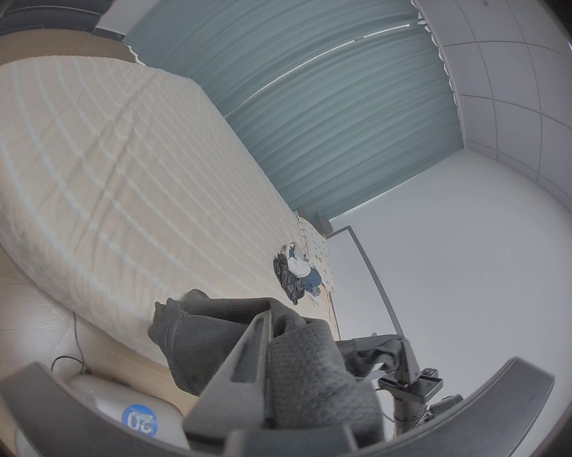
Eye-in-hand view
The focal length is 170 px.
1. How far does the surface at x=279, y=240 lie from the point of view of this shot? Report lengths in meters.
1.046 meters
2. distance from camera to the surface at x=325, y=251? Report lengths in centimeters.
174.0 centimeters
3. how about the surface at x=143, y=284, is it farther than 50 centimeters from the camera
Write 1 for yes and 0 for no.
0
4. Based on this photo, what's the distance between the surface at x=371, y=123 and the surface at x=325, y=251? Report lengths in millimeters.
1435 millimeters
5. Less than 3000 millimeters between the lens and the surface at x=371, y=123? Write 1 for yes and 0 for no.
1
